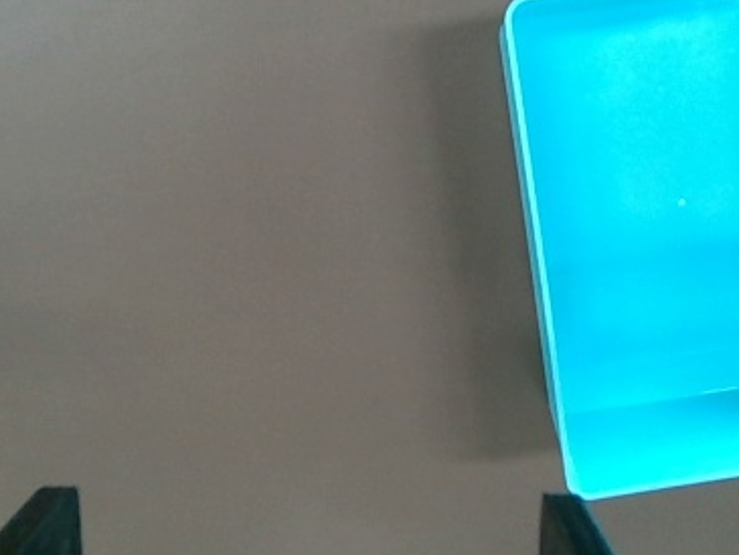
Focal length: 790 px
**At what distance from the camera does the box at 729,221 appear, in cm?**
56.6 cm

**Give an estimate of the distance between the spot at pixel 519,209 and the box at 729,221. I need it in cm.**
15.3 cm

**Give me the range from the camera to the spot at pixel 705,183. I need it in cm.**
55.8 cm

